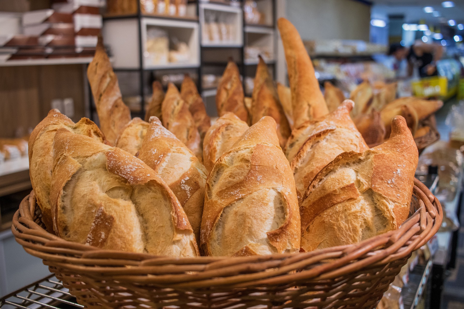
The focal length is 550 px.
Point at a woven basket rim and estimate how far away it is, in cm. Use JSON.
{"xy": [229, 266], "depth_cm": 59.8}
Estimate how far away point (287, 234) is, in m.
0.718
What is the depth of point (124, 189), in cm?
73.5
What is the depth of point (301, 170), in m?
0.892
